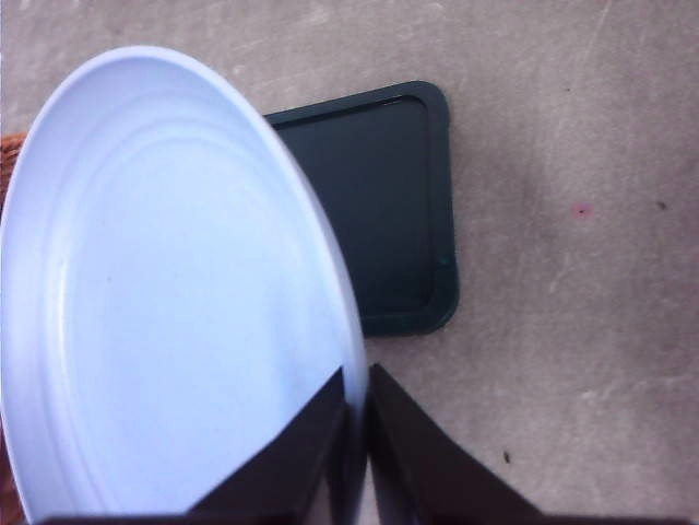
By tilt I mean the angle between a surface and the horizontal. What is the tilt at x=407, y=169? 1°
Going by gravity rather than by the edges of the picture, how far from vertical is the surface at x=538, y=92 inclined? 90°
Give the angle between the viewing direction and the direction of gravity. 28°
